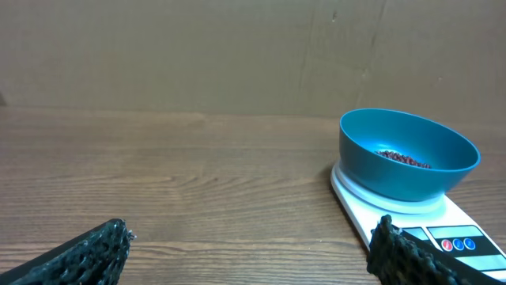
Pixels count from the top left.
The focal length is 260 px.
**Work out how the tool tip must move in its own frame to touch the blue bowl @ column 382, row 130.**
The hand-frame displacement from the fingertips to the blue bowl @ column 382, row 130 is 20.9 cm to the right, 9.3 cm down and 31.5 cm forward.

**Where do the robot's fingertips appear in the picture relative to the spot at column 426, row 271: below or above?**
The robot's fingertips appear above the spot at column 426, row 271 in the picture.

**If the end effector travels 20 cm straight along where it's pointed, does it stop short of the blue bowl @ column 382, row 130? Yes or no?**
Yes

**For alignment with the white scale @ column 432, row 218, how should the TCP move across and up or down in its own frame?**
You'd move 22.4 cm to the right and 15.3 cm down.

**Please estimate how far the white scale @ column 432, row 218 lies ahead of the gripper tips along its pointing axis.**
Approximately 17.5 cm.

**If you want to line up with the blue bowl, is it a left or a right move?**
Pretty sure it's right.

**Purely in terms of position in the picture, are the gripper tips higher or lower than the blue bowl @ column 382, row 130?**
In the picture, the gripper tips appear lower than the blue bowl @ column 382, row 130.

